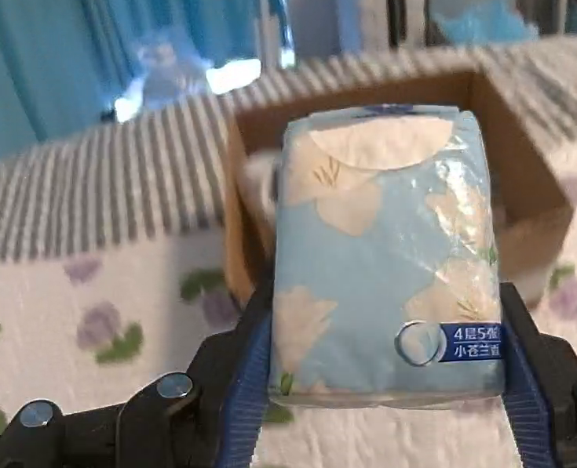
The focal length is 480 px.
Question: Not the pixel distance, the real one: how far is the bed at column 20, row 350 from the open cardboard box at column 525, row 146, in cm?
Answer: 45.7 cm

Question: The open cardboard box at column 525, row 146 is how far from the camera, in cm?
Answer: 31.4 cm

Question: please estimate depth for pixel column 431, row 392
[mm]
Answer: 93 mm

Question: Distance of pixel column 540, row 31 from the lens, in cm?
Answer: 186.3 cm

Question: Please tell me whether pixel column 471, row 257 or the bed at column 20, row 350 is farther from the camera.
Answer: the bed at column 20, row 350

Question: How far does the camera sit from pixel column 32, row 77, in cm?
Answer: 143.9 cm

